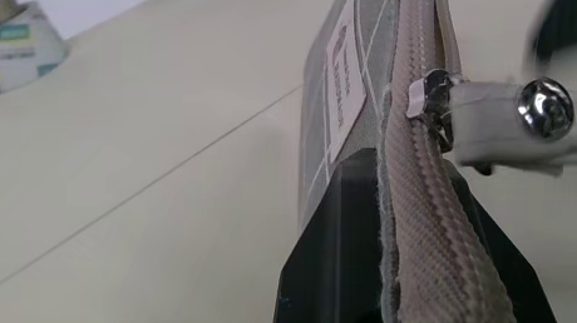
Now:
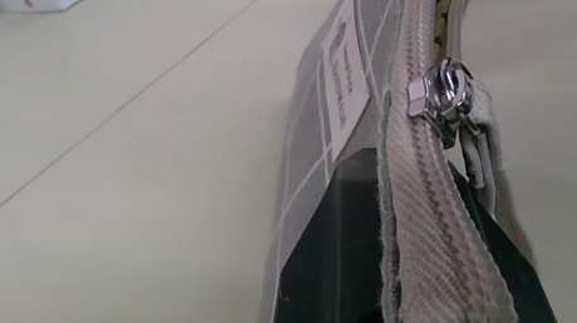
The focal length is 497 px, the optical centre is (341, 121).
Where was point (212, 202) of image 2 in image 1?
hidden
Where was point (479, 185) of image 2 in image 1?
on the gripper
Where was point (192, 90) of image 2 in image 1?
hidden
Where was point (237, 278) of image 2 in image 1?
hidden
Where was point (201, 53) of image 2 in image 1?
hidden
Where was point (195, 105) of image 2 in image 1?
hidden
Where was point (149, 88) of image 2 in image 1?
hidden
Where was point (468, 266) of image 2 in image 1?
on the gripper
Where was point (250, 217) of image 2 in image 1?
hidden
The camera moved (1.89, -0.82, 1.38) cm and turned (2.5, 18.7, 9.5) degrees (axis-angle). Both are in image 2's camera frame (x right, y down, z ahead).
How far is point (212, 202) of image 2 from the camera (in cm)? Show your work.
In image 1: hidden, so can't triangulate
Estimated depth ≈ 20.8 cm
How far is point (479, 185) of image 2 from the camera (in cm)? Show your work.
In image 1: it moves with the camera, so can't triangulate
Estimated depth ≈ 8.0 cm
